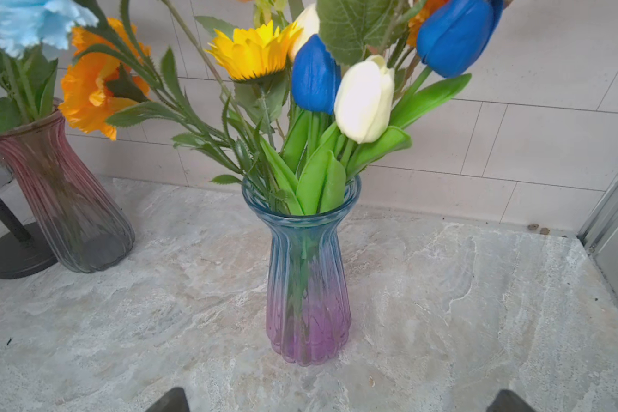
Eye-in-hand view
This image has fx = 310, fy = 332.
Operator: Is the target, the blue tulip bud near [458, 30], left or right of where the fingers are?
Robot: Right
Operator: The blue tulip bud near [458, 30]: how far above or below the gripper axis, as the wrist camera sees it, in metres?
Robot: 0.098 m up
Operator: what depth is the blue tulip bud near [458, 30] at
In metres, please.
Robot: About 0.156 m
